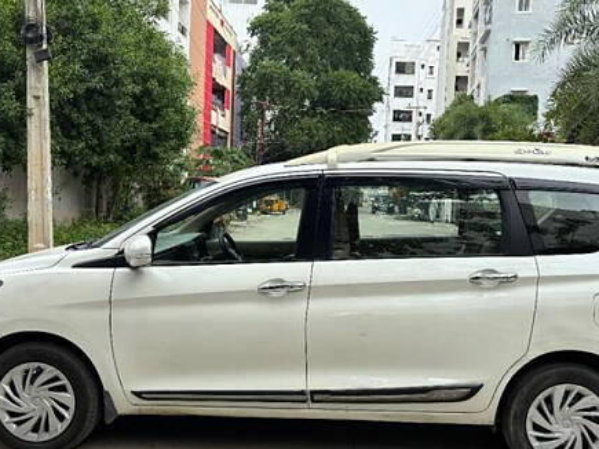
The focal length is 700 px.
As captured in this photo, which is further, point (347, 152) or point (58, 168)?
point (58, 168)

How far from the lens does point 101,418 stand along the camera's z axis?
14.0 feet

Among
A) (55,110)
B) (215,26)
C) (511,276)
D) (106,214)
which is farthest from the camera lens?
(215,26)

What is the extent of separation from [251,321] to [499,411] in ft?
5.02

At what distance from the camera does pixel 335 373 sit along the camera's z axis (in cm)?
399

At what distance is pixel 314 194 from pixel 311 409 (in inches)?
49.2

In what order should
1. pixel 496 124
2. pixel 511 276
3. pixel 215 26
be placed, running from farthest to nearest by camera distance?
pixel 215 26, pixel 496 124, pixel 511 276

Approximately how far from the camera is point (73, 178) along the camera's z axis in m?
17.8

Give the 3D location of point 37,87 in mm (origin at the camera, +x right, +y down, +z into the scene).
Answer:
(-3777, -1981, 10395)

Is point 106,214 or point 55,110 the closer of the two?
point 55,110

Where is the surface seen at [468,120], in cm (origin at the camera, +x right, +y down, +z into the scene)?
(717, -440, 2949)

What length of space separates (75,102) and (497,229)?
11.2 m

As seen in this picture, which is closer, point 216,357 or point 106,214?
point 216,357

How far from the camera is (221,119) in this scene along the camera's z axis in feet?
151

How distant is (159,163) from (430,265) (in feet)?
44.7

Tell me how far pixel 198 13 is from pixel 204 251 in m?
35.8

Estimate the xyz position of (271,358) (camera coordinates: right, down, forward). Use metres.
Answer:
(-0.16, 0.77, 4.02)

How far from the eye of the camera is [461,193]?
4127 millimetres

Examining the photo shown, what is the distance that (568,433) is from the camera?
3.91 m

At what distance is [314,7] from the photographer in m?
44.0

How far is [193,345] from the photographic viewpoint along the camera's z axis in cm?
406

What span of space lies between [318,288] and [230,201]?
30.5 inches

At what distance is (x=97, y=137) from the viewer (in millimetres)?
14118
